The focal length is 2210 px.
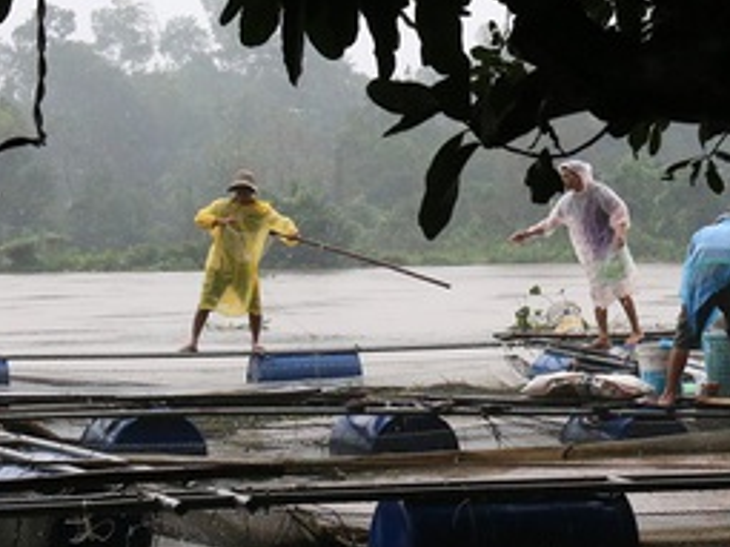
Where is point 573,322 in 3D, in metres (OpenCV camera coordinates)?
(1.45, 0.34, 15.30)

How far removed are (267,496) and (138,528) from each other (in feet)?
6.74

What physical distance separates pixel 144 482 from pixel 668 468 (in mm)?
2472

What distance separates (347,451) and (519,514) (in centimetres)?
272

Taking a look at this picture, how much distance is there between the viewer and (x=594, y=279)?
1428 centimetres

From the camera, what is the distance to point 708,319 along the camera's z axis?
11.4m

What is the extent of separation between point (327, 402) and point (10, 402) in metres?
1.51

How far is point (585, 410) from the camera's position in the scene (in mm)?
9987

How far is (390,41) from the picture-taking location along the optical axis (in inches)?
92.3

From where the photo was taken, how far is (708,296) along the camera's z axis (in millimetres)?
11183

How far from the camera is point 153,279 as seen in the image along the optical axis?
1613 inches

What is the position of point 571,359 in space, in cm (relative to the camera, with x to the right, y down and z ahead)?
(124, 52, 1327)

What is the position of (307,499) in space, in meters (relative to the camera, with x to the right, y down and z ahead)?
(-0.17, 0.69, 6.80)

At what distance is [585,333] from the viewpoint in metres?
14.5

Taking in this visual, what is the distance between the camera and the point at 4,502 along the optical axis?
692 cm

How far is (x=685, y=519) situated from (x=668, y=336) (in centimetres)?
409

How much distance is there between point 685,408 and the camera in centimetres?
1015
